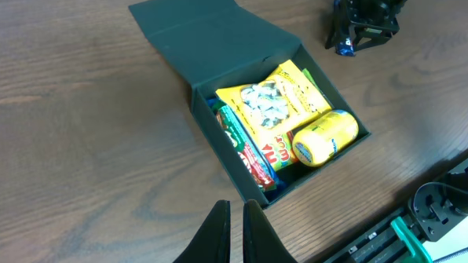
**Question:** how far is the small yellow packet away from the gripper tips
No need to be exact. Reply in plain English.
**Answer:** It's 12 in.

